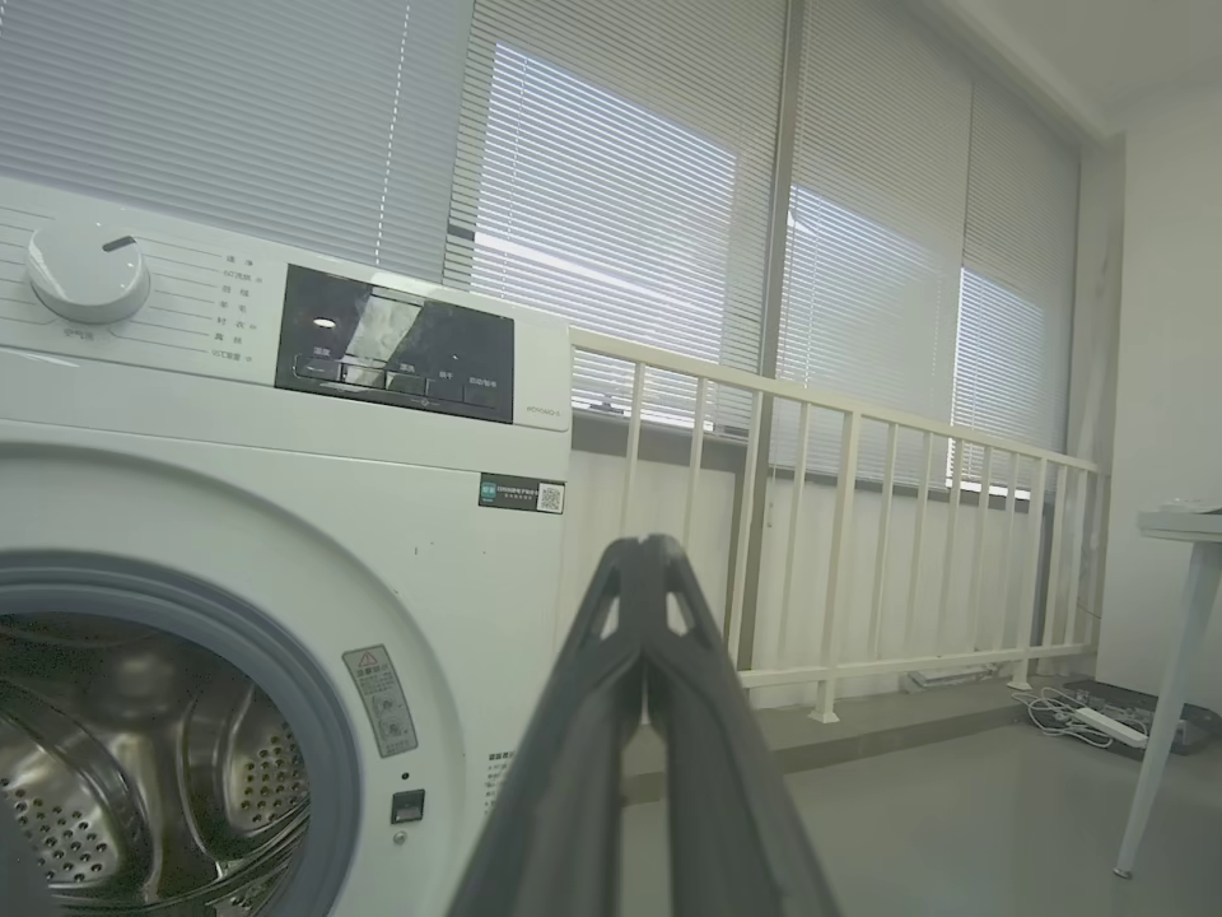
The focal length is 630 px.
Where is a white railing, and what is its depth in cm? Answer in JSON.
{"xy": [984, 634], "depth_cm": 204.1}
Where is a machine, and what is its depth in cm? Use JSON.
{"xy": [209, 434], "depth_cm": 35.3}
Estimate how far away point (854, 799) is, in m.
1.421
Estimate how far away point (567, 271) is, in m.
1.353
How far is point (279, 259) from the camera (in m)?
0.388
